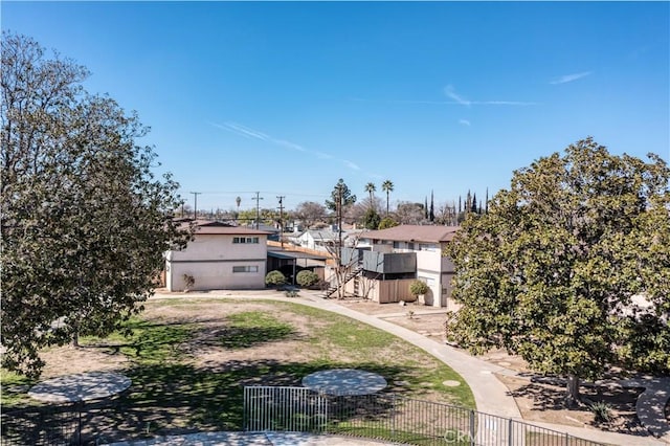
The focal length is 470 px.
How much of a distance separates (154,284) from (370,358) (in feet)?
31.6

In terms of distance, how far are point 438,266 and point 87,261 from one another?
25.1 meters

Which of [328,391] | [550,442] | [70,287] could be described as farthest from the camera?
[328,391]

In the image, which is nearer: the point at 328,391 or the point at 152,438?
the point at 152,438

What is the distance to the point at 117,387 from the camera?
1566cm

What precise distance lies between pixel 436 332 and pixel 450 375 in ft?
22.8

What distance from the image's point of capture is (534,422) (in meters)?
13.9

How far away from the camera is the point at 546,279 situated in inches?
530

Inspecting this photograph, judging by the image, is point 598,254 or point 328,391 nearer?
point 598,254

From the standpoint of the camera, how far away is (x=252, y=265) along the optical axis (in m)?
38.8

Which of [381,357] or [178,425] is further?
[381,357]

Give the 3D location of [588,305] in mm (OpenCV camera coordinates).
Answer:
(6594, 2135, 12297)

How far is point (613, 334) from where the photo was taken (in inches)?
488

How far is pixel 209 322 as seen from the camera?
26172mm

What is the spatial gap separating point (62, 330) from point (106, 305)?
1.48 meters

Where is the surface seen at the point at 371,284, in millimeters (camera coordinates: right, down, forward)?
(2637, 4471, 34562)

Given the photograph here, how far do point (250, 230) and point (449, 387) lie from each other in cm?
2555

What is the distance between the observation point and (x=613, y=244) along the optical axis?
498 inches

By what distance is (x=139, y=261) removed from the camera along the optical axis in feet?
45.6

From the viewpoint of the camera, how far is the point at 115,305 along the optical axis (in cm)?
1259

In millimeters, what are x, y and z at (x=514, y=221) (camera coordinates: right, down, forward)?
(5665, -50, 14938)

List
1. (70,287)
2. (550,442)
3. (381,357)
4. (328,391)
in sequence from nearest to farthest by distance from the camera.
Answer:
(70,287) → (550,442) → (328,391) → (381,357)

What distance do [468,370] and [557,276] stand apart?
275 inches
